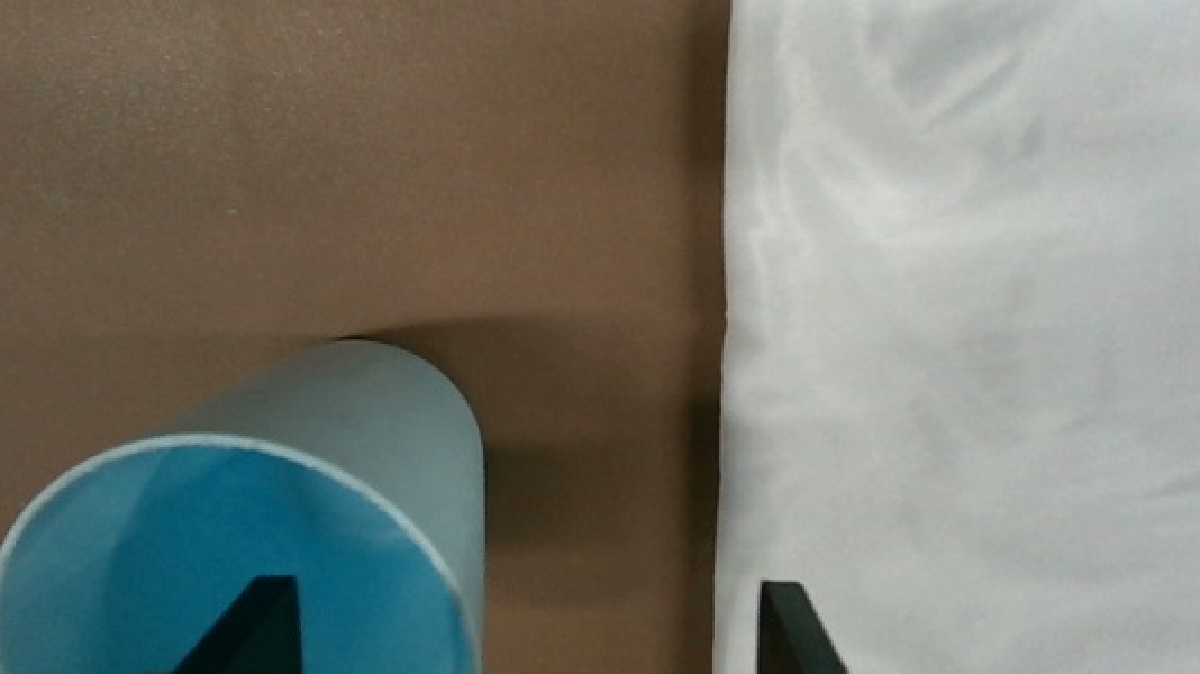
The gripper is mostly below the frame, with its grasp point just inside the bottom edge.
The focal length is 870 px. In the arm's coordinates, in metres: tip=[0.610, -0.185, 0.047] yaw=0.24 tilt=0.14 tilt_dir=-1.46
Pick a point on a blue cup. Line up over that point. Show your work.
Blue cup: pixel (347, 652)
Spot straight below the gripper: (544, 517)
Error right in the image ≈ -0.040 m
Error up in the image ≈ -0.012 m
Image right, in the arm's axes = (cos(yaw), sin(yaw)) = (cos(0.24), sin(0.24)) = (0.971, 0.238)
Image up, in the arm's axes = (-sin(yaw), cos(yaw)) = (-0.238, 0.971)
Move = error right × image right + error up × image up = -0.040 × (0.971, 0.238) + (-0.012) × (-0.238, 0.971) = (-0.036, -0.021) m
Target = tip + move = (0.610, -0.185) + (-0.036, -0.021) = (0.574, -0.206) m
Length of the move = √((-0.036)² + (-0.021)²) = 0.042 m
Already lined up (within 0.02 m)? 0.042 ≥ 0.02, so no
